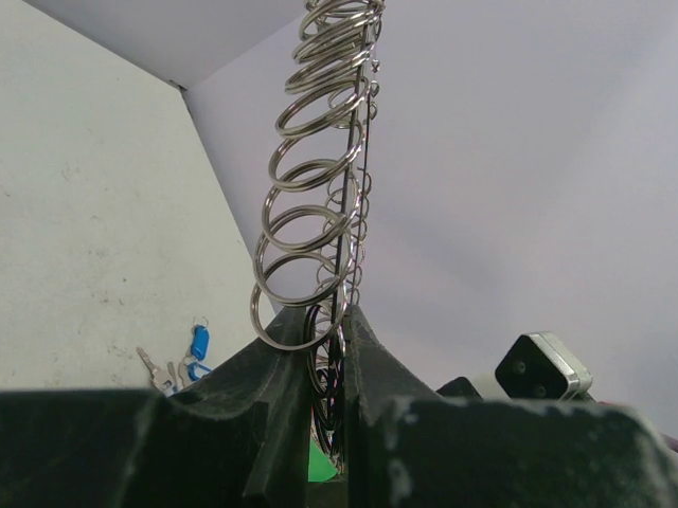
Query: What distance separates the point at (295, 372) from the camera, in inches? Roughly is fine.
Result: 4
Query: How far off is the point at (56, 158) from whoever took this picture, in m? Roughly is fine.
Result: 0.47
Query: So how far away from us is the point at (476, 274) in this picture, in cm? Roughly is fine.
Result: 74
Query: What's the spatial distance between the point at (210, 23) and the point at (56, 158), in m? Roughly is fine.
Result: 0.40
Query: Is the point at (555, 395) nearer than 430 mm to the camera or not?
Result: yep
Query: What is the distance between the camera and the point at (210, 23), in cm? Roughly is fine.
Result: 75
